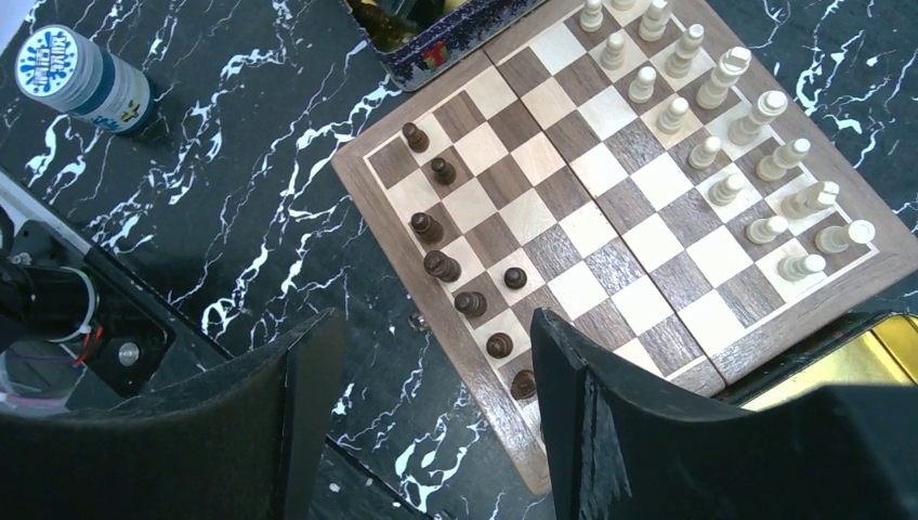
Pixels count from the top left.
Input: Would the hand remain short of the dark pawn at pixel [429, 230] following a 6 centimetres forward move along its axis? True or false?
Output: true
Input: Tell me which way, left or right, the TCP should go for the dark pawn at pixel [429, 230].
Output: I'm going with left.
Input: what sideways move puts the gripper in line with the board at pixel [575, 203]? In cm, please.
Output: My estimate is 8.9 centimetres right.
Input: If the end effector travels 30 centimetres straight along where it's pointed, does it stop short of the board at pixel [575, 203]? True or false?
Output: false
